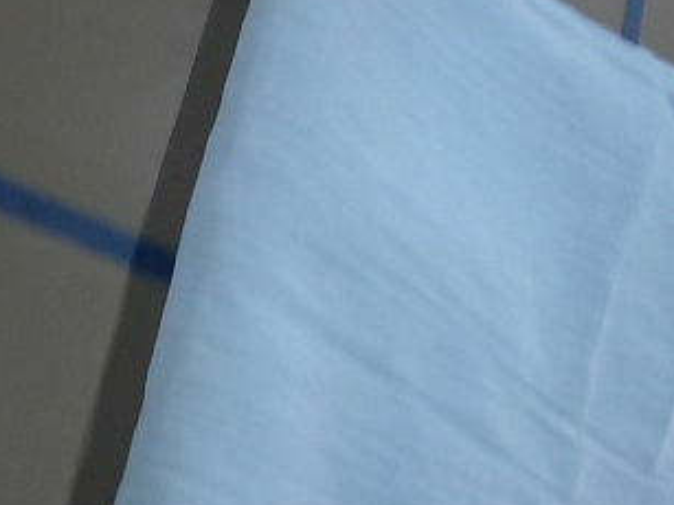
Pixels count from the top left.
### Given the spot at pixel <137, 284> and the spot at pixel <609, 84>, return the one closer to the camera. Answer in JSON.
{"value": "spot at pixel <137, 284>"}

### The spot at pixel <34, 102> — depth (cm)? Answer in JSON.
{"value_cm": 26.5}

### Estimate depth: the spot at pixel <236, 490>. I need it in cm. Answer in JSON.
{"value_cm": 27.7}

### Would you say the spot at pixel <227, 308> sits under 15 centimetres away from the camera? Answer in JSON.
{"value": false}

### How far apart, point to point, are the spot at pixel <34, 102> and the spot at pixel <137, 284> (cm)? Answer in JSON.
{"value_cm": 5.7}

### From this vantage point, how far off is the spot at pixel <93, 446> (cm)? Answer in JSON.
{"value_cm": 26.3}

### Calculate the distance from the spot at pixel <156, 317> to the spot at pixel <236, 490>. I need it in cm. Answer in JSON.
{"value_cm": 5.1}

